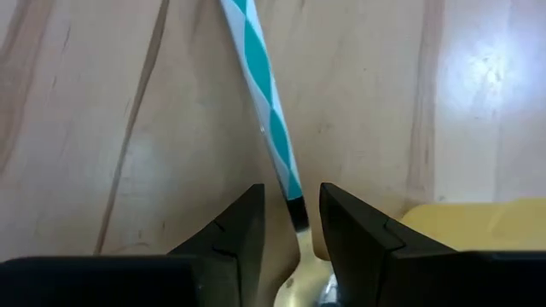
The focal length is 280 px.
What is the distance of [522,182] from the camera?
0.150 metres

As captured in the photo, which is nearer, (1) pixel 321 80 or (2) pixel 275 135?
(2) pixel 275 135

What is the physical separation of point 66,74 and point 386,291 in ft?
0.393

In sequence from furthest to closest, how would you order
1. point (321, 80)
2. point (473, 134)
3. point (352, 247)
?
point (473, 134), point (321, 80), point (352, 247)

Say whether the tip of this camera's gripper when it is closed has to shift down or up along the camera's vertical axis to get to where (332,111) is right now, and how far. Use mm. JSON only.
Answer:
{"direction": "up", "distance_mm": 37}

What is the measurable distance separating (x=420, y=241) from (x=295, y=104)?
2.85 inches

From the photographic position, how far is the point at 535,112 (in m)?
0.156

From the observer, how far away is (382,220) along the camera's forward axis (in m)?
0.076

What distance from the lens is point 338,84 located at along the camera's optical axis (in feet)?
0.408

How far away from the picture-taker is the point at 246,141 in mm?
112

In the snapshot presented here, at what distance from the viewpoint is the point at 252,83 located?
4.00 inches

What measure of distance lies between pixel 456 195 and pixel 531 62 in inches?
3.74

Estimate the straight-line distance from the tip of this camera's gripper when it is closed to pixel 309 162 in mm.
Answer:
18

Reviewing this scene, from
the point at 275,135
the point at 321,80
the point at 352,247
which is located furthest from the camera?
the point at 321,80

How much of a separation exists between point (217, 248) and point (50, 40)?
9.6cm

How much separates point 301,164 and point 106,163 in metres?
0.074

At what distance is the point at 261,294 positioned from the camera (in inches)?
4.27

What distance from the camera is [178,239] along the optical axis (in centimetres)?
10.2

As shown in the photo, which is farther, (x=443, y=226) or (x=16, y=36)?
(x=443, y=226)

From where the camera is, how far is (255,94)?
10.2 cm

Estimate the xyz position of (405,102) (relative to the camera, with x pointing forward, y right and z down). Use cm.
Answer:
(13.3, 6.5, -2.4)

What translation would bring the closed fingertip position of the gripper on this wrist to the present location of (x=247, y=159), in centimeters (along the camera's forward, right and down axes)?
(0.2, -2.0, -1.6)

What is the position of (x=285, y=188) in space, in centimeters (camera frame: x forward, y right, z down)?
(10.3, 0.5, 1.3)

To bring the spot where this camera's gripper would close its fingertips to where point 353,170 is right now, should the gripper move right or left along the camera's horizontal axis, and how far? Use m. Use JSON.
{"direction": "right", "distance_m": 0.026}

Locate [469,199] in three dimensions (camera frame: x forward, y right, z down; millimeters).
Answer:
(139, 100, 23)

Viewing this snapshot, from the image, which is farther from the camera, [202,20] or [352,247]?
[202,20]

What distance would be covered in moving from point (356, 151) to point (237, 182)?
0.055 meters
